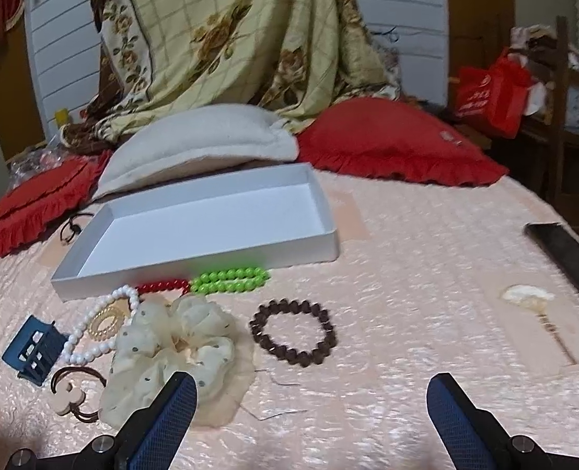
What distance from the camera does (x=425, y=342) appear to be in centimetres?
22.6

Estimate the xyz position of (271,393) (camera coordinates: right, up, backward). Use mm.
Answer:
(-14, -109, -203)

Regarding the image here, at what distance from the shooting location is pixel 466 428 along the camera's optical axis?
0.066 meters

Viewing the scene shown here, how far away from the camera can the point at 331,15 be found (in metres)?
0.897

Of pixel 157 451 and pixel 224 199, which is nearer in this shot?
pixel 157 451

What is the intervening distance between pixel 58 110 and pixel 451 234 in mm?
1536

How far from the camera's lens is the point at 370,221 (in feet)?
1.287

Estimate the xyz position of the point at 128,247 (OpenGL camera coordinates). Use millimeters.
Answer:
(-221, -10, -404)

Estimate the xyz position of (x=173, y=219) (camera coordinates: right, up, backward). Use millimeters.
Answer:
(-169, 27, -452)

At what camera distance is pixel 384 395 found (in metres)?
0.191

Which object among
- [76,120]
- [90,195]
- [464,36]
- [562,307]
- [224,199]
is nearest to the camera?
[562,307]

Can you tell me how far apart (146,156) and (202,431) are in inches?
20.23

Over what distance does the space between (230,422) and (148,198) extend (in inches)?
15.94

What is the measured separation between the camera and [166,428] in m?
0.076

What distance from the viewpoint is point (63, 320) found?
0.959ft

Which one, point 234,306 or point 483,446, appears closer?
point 483,446

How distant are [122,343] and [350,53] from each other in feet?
3.569

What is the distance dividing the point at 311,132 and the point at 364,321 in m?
0.466

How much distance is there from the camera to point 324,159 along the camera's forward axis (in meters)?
0.564

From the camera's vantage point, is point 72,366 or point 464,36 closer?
point 72,366

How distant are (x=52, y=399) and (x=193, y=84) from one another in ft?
3.459

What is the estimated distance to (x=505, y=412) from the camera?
16.0cm

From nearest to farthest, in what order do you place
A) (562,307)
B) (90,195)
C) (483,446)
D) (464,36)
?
(483,446)
(562,307)
(90,195)
(464,36)
